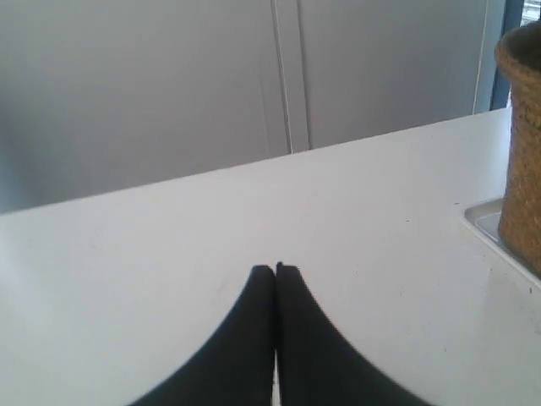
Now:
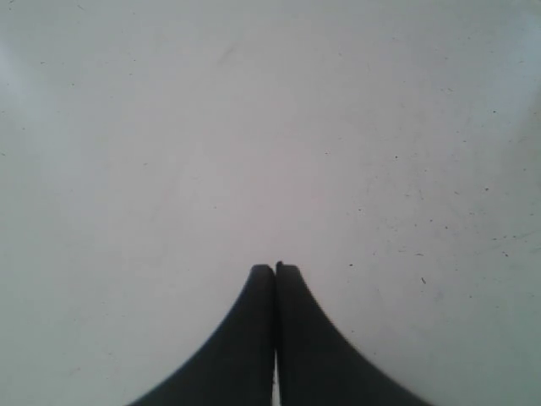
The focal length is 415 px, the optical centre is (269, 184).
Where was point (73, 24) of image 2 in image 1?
[88, 265]
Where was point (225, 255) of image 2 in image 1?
out of view
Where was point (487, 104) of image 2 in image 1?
[441, 345]
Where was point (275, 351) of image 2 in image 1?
on the gripper
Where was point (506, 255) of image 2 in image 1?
out of view
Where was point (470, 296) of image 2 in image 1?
out of view
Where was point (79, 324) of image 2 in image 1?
out of view
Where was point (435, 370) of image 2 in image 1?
out of view
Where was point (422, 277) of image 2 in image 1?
out of view
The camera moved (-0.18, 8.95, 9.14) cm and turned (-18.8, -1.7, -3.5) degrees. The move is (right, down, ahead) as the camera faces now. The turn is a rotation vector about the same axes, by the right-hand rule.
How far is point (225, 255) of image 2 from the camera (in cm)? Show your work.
Match in image 1: out of view, so can't triangulate
Depth by eye ≈ 27.1 cm
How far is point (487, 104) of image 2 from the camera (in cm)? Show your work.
Match in image 1: (441, 345)
Lens distortion: small
With the camera's turn undone = (441, 345) rotated by (18.8, 1.7, 3.5) degrees = (437, 212)
Disparity in y = 212 - 104 = 108 px
Pixels from centre = 212 - 184 = 28 px
Depth = (focal length · move down - pixels from centre · move ahead) / disparity = (415 · 8.95 - 28 · 9.14) / 108 = (3714.25 - 255.92) / 108 = 3458.33 / 108 = 32.0 cm
